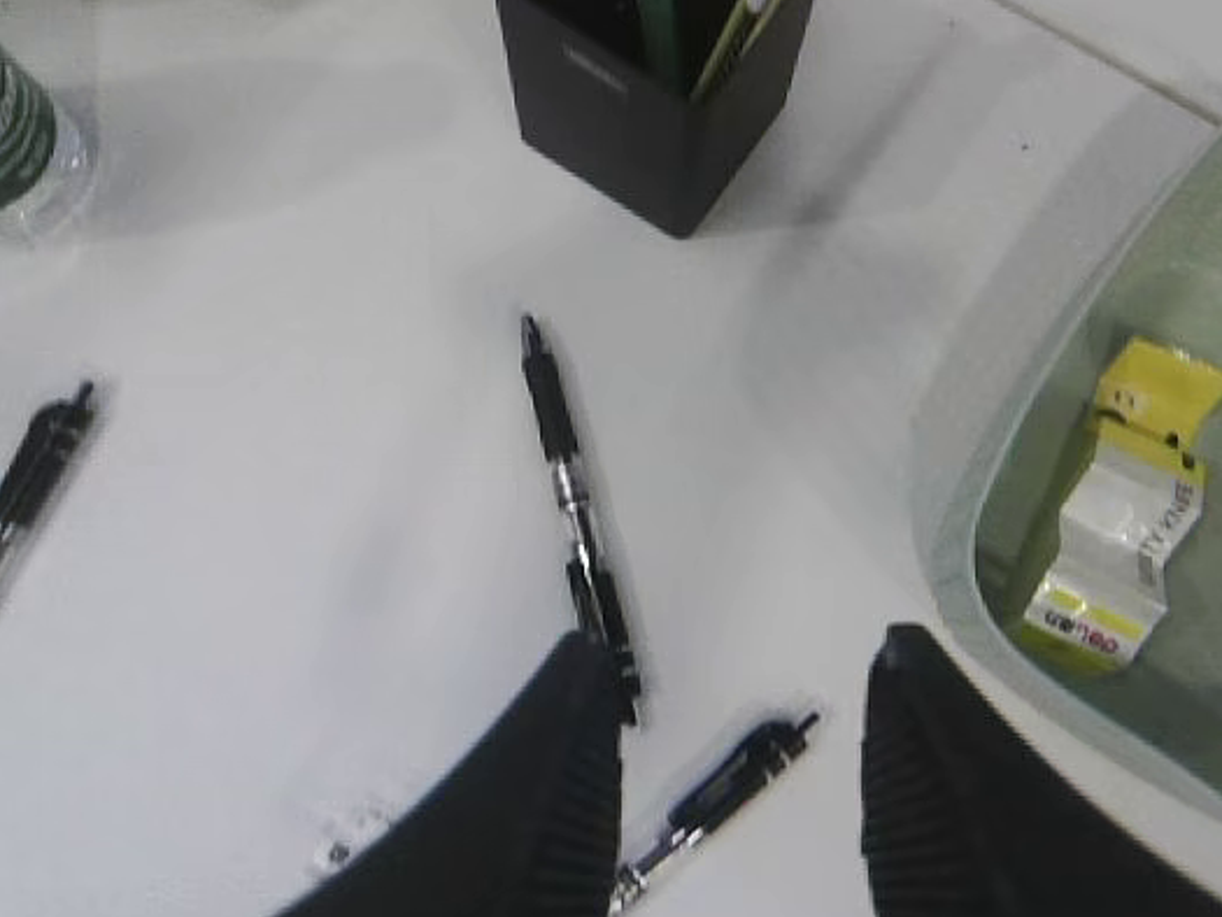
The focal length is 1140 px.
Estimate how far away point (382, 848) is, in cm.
7.8
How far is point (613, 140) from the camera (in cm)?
37.1
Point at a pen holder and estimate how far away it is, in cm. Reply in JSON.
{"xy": [594, 110], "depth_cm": 35.9}
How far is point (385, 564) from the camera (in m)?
0.378
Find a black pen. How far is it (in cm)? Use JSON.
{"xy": [594, 594], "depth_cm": 37.4}
